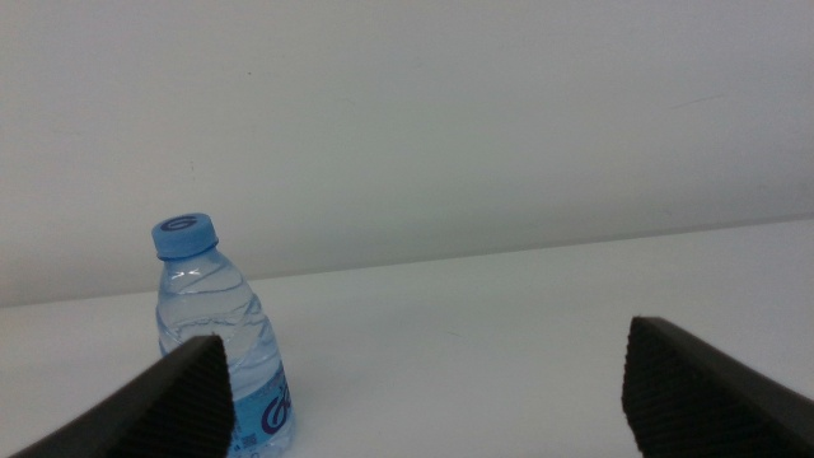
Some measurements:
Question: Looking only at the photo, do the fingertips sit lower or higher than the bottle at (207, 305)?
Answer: lower

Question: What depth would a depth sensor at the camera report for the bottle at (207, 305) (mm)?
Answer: 325

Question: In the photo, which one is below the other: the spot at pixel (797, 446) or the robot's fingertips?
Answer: the spot at pixel (797, 446)

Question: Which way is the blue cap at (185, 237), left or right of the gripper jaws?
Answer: left

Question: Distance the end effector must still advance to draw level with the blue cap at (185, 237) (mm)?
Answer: 202

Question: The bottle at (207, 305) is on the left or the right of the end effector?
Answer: left

